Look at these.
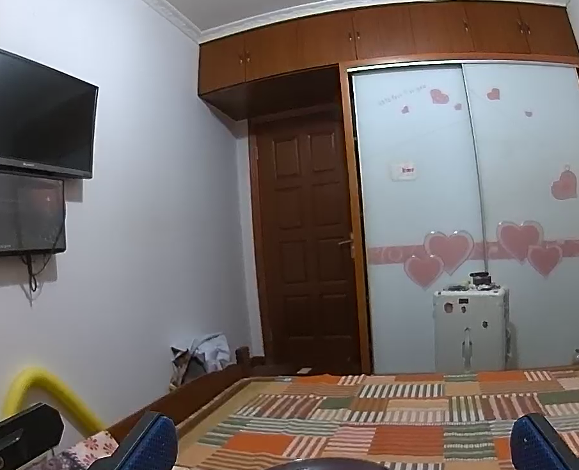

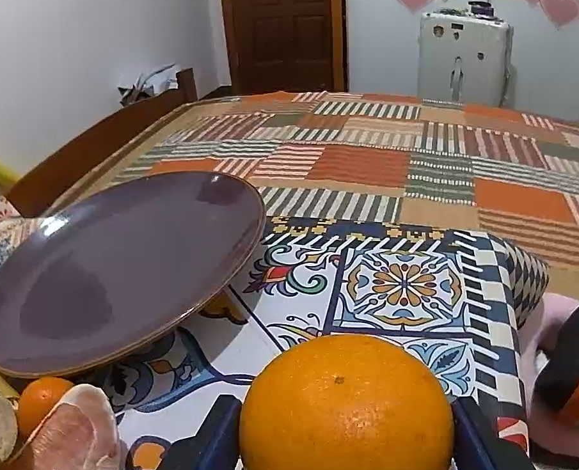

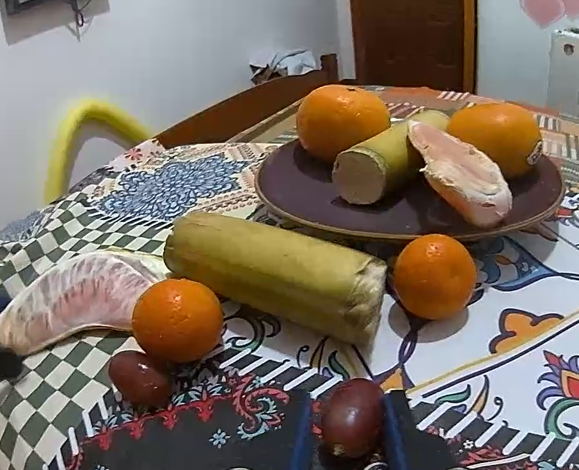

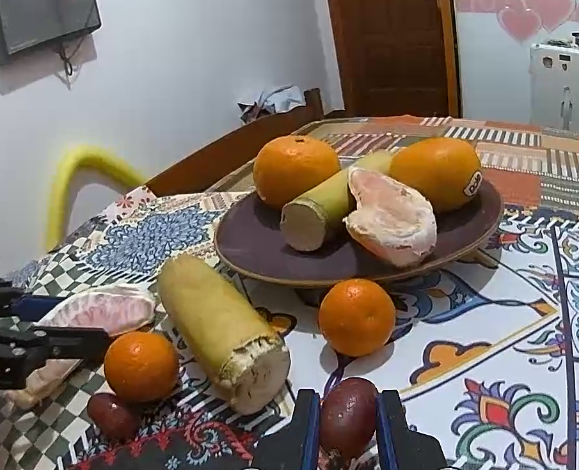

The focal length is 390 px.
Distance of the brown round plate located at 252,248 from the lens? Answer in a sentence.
From the viewpoint of this photo, the brown round plate located at 252,248 is 0.26 m away.
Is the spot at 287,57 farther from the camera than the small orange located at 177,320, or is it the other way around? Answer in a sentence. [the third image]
Of the spot at 287,57 and the small orange located at 177,320, the one sitting further away is the spot at 287,57.
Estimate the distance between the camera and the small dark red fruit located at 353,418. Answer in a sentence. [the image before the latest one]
The z-distance from the camera to the small dark red fruit located at 353,418 is 0.10 m.
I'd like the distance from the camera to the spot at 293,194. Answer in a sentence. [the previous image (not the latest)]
From where the picture was taken, the spot at 293,194 is about 0.24 m away.
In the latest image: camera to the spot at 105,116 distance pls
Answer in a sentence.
The depth of the spot at 105,116 is 1.36 m.
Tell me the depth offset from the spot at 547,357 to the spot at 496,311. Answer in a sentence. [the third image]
With the spot at 547,357 set to zero depth, the spot at 496,311 sits at 0.03 m.
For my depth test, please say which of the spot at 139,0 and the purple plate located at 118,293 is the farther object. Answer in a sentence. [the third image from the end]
Of the spot at 139,0 and the purple plate located at 118,293, the more remote from the camera is the spot at 139,0.
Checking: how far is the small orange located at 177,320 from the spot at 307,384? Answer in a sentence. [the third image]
As the crow flies, the small orange located at 177,320 to the spot at 307,384 is 0.05 m.
